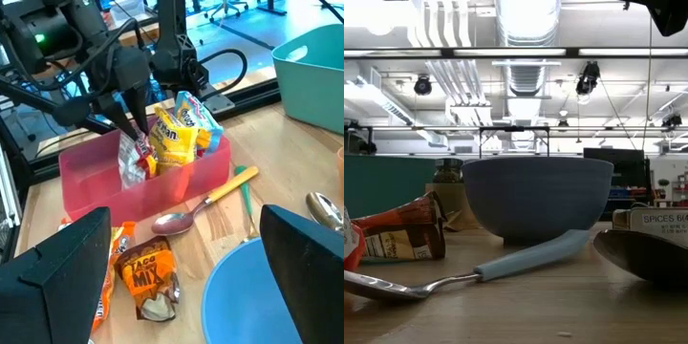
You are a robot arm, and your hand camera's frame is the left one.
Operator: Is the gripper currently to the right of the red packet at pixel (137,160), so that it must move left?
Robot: Yes
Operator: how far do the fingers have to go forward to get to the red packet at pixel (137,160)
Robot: 336 mm
